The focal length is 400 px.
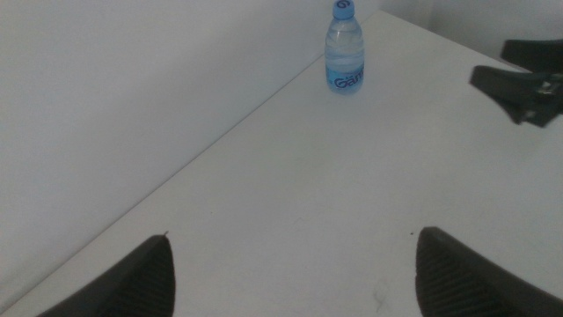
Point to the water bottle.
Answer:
(345,51)

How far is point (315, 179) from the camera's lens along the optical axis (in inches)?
25.72

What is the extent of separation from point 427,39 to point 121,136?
59.8cm

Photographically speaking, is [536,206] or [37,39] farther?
[536,206]

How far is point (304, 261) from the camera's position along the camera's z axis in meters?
0.57

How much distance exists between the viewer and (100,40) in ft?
1.49

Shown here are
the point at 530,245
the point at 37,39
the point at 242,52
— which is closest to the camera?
the point at 37,39

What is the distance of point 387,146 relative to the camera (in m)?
0.66

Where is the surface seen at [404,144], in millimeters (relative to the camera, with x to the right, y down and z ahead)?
(200, -23, 652)

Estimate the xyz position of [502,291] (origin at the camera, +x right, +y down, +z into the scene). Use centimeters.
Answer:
(4.4, 2.6, 8.0)

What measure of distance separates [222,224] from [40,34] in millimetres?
348

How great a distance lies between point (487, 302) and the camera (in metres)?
0.08

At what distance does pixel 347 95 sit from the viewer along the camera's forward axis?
0.74 metres

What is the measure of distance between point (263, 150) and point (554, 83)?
0.44m

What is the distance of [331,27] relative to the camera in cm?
62.4

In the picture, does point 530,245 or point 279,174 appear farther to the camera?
point 279,174

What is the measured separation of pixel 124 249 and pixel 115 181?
106 mm

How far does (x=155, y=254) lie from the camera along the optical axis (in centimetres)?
10.5
